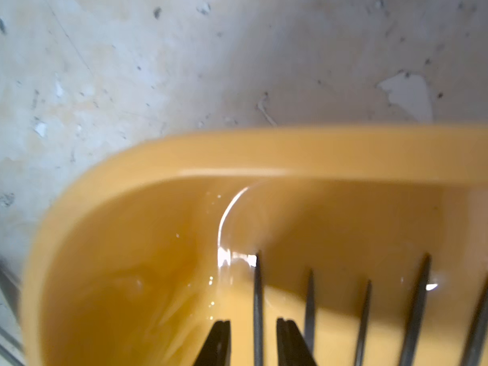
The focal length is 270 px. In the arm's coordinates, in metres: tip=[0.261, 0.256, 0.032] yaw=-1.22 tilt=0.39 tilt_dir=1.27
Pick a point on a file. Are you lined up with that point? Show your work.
File: pixel (258, 289)
Where the gripper would land: (246, 336)
Offset right in the picture ≈ -0.001 m
Offset up in the picture ≈ 0.005 m
Picture right, in the arm's axes = (cos(yaw), sin(yaw)) = (cos(-1.22), sin(-1.22)) = (0.344, -0.939)
Picture up, in the arm's axes = (-sin(yaw), cos(yaw)) = (0.939, 0.344)
Move = offset right × picture right + offset up × picture up = -0.001 × (0.344, -0.939) + 0.005 × (0.939, 0.344) = (0.004, 0.003) m
Goal = tip + move = (0.261, 0.256) + (0.004, 0.003) = (0.265, 0.259) m
Distance to move = √(0.004² + 0.003²) = 0.005 m
Lined up (within 0.02 m)? 0.005 < 0.02, so yes
